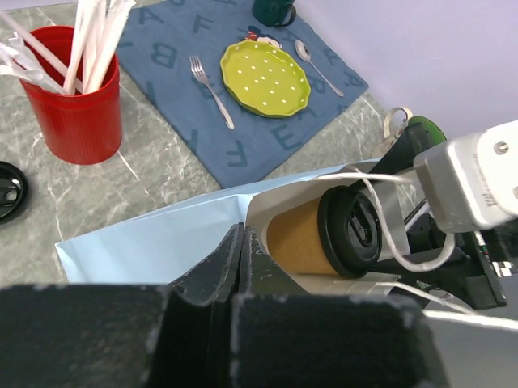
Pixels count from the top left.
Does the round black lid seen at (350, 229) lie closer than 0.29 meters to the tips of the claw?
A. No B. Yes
B.
